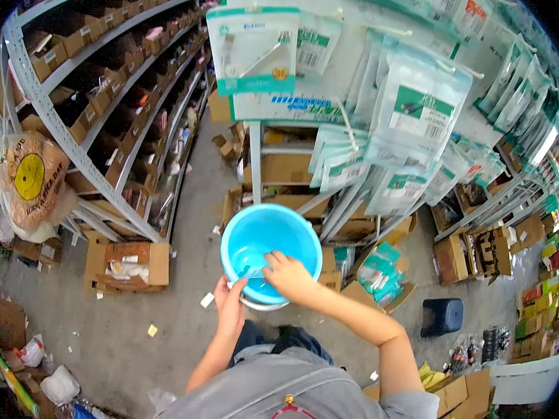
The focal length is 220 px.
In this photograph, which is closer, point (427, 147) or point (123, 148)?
point (427, 147)

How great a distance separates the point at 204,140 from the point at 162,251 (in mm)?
1226

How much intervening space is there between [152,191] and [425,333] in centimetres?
229.7

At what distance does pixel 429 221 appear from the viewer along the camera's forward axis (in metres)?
1.75

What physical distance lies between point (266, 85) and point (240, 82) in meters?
0.04

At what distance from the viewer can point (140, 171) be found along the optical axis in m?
1.05

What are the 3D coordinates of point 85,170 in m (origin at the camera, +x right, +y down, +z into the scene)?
(-0.705, -0.152, 0.538)

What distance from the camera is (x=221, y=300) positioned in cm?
36.1

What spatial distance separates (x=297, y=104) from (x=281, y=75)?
0.552 ft

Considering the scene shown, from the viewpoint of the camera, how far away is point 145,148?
108.5 cm

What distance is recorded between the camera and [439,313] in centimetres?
124.0

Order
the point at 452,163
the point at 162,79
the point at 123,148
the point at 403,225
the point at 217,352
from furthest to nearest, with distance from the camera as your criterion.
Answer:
the point at 403,225 → the point at 162,79 → the point at 123,148 → the point at 452,163 → the point at 217,352

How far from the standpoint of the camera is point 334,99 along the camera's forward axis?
42.2 cm

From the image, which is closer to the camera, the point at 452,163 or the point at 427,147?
the point at 427,147

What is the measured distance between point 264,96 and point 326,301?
16.55 inches

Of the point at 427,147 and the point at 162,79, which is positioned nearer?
the point at 427,147

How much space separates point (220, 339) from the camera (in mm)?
320

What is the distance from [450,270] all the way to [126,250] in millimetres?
2636

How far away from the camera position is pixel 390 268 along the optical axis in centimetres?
128.9

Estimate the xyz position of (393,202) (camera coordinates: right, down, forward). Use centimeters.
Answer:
(30.0, -2.0, 51.2)

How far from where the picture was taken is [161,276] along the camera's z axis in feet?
3.61

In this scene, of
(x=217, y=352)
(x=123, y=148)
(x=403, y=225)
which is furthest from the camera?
(x=403, y=225)

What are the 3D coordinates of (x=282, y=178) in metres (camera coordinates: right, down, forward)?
(0.012, -0.117, 0.809)
